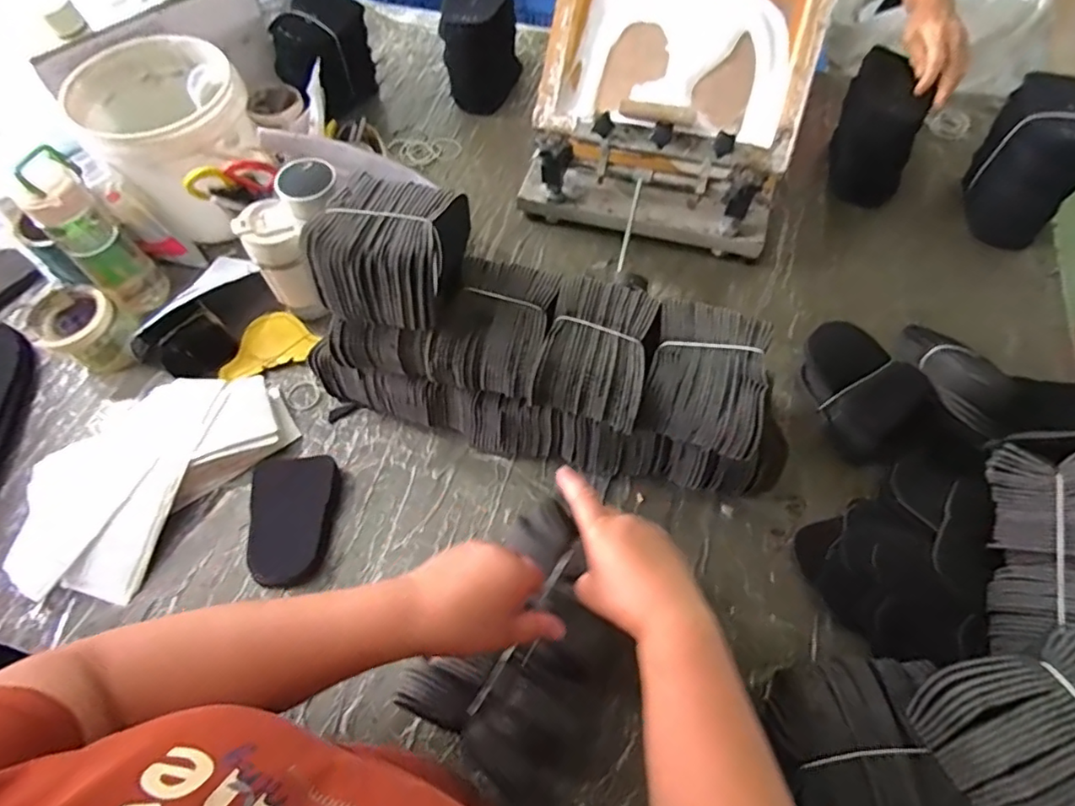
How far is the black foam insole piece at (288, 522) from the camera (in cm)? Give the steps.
Endpoints: (294, 458), (294, 587)
True span ≈ 14.7 cm
Apparent span = 587 − 458 = 129 px
Focal length ≈ 560 px
Depth = focal length × true span ÷ apparent span = 560 × 14.7 ÷ 129 = 63.8 cm
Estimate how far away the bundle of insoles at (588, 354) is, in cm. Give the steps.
Endpoints: (615, 282), (581, 416)
True span ≈ 14.5 cm
Apparent span = √((615 − 581)² + (416 − 282)²) = 138 px
Depth = focal length × true span ÷ apparent span = 560 × 14.5 ÷ 138 = 58.8 cm
